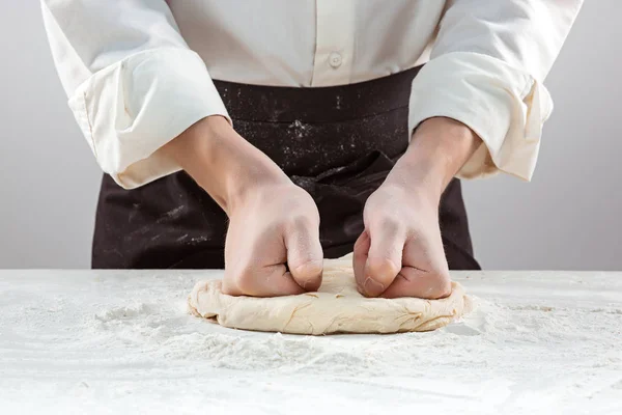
* **the shirt cuff at pixel <143, 110> width:** 14 cm
* **less depth (the shirt cuff at pixel <143, 110> vs the flour-dusted apron at pixel <304, 151>):** The shirt cuff
